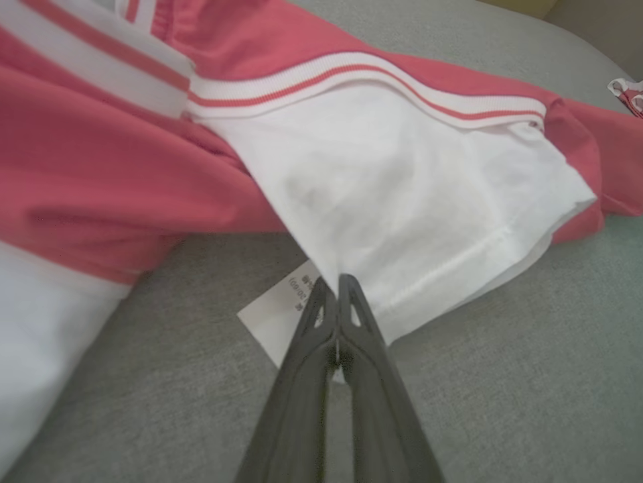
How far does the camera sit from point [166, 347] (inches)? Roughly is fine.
~4 in

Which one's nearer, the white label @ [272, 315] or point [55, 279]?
point [55, 279]

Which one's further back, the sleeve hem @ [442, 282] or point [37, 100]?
the sleeve hem @ [442, 282]

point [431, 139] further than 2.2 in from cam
yes

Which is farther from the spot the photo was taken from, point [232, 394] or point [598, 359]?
point [598, 359]

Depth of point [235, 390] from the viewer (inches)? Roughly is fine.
~4 in

